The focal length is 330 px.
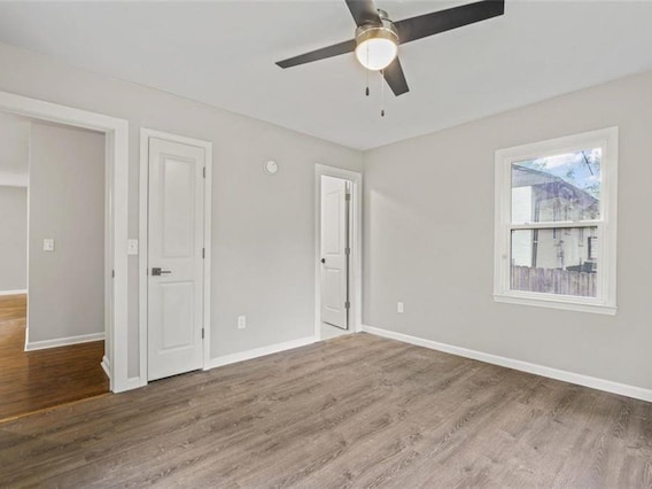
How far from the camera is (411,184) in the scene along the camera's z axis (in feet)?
13.7

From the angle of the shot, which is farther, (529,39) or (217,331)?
(217,331)

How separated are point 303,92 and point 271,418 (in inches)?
106

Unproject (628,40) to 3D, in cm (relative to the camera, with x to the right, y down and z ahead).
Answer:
(202, -136, 212)

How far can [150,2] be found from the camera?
6.42ft

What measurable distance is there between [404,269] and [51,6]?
152 inches

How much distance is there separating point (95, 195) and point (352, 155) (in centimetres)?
339

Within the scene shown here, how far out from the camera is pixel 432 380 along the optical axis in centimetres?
302

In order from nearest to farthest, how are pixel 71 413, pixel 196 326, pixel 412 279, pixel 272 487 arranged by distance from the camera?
pixel 272 487 → pixel 71 413 → pixel 196 326 → pixel 412 279

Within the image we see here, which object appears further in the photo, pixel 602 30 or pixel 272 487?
pixel 602 30

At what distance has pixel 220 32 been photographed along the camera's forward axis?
2.20m

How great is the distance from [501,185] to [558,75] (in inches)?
42.4

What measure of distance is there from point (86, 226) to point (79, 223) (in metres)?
0.08

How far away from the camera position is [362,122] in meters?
3.68

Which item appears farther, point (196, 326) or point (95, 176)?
point (95, 176)

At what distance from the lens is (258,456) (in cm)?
198

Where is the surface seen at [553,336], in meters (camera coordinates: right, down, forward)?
(2.12, 0.86, 2.98)

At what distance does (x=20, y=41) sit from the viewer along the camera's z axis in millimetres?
2392

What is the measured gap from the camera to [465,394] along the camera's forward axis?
107 inches

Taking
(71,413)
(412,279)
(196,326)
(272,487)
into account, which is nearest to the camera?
(272,487)

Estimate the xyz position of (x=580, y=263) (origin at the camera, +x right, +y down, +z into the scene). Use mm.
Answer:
(2274, 170, 2859)

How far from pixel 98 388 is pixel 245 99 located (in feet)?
9.46

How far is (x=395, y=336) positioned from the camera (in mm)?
4341
